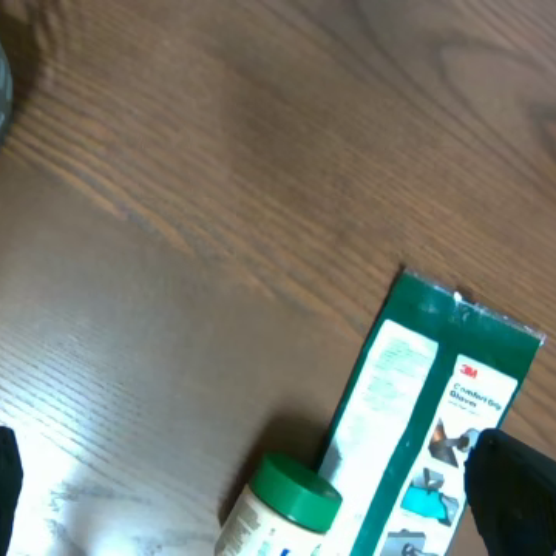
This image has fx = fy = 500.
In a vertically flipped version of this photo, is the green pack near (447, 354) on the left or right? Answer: Right
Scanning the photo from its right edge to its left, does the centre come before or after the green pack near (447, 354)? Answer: After
